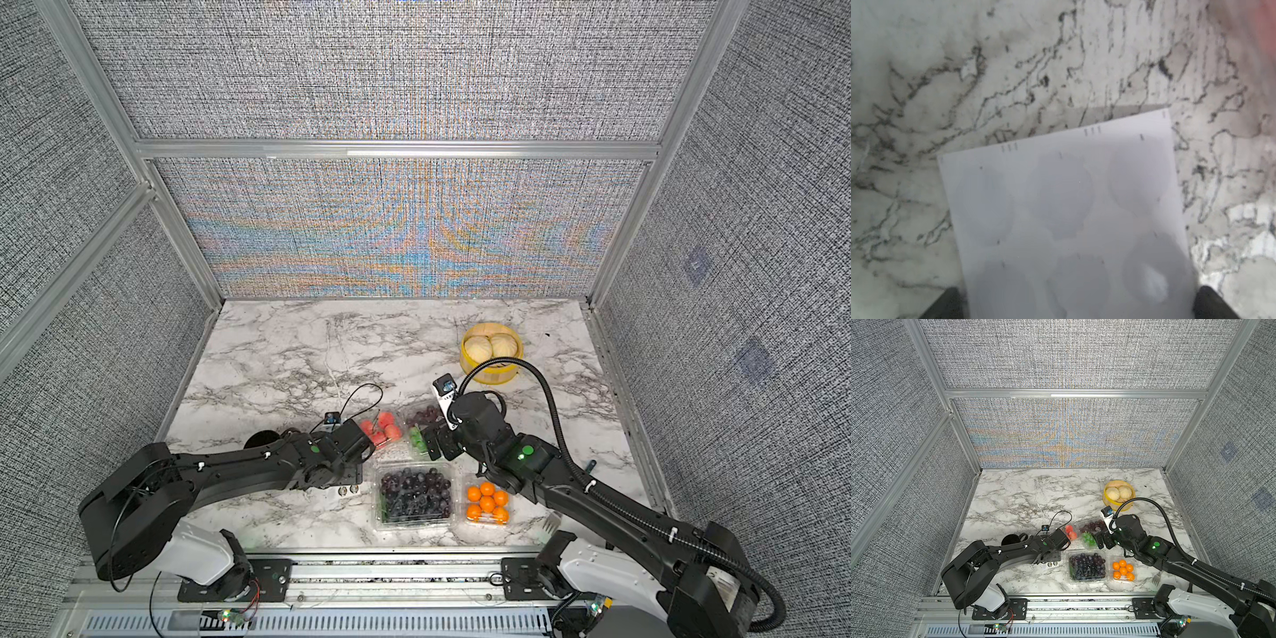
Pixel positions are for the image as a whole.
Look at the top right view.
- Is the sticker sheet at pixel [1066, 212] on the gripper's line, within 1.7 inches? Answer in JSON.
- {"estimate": true}
